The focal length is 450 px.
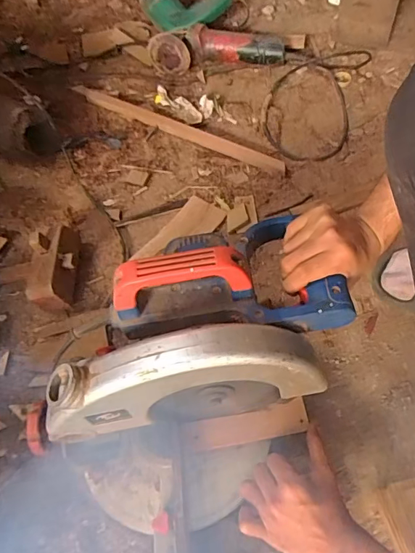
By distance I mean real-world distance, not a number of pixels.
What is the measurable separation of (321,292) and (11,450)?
43.9 cm

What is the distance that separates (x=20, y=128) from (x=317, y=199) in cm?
53.4

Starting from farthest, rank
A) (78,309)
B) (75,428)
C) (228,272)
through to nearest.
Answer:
(78,309)
(75,428)
(228,272)

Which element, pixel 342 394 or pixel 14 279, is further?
pixel 14 279

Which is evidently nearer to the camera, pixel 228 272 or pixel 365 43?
pixel 228 272

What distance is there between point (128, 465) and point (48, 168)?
1.888 feet

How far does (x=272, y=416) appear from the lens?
539 millimetres

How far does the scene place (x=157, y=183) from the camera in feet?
2.69

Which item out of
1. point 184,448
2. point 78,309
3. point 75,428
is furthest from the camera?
point 78,309

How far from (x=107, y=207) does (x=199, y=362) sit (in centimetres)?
48.8

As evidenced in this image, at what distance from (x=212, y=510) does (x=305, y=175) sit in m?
0.56

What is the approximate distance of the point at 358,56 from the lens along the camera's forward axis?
916mm

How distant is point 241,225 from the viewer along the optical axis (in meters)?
0.74

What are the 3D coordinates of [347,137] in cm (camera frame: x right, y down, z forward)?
(27.8, -26.9, 83.1)

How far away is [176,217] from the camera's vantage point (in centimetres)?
77.3

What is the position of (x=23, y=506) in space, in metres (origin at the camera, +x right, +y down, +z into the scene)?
(-0.205, 0.266, 0.565)

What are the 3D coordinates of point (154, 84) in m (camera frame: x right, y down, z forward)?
(-0.100, -0.413, 0.976)

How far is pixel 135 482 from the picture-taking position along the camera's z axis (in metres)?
0.52

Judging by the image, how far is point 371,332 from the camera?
2.058 feet

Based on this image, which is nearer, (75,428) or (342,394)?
(75,428)

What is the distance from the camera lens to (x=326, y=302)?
0.42 m

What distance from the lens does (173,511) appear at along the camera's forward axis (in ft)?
1.58

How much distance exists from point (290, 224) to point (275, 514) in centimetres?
29.9
